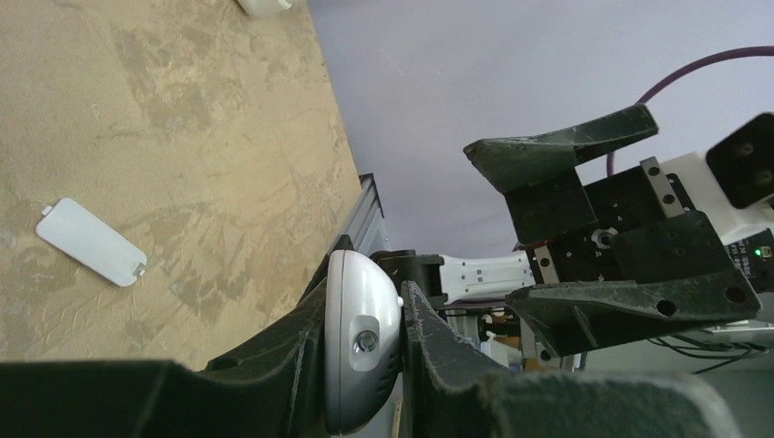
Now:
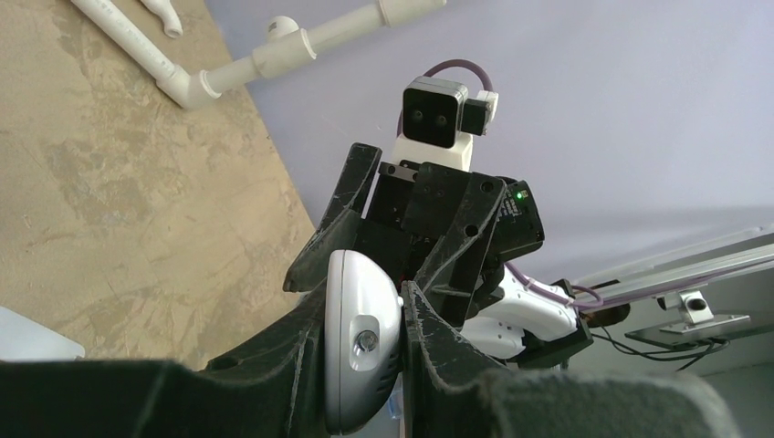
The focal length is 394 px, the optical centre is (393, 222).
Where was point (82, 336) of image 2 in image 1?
[143, 243]
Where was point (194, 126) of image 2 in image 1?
[257, 38]
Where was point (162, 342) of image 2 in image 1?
[213, 262]
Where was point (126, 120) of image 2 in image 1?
[193, 18]
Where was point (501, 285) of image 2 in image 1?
hidden
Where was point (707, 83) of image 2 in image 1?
out of view
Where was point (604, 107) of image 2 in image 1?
[688, 84]
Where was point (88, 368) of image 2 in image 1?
on the gripper
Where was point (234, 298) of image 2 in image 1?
[279, 228]
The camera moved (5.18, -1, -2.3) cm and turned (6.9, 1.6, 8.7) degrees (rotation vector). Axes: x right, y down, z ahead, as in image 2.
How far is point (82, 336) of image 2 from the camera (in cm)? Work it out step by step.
Match in image 1: (143, 243)
Lens distortion: small
With the camera's turn undone = (143, 243) rotated by (-6.9, -1.6, -8.7) degrees = (132, 332)
Disparity in x = 132 − 82 = 50 px
Pixels from centre = 132 − 393 = -261 px
Depth = (focal length × move right − pixels from centre × move ahead) ÷ disparity = (394 × 5.18 − (-261) × (-2.3)) ÷ 50 = (2040.92 − 600.3) ÷ 50 = 1440.62 ÷ 50 = 28.8 cm
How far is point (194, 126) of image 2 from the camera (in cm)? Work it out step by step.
Match in image 1: (257, 38)
Lens distortion: small
With the camera's turn undone = (257, 38) rotated by (-6.9, -1.6, -8.7) degrees = (229, 113)
Disparity in x = 229 − 194 = 35 px
Pixels from centre = 229 − 393 = -164 px
Depth = (focal length × move right − pixels from centre × move ahead) ÷ disparity = (394 × 5.18 − (-164) × (-2.3)) ÷ 35 = (2040.92 − 377.2) ÷ 35 = 1663.72 ÷ 35 = 47.5 cm
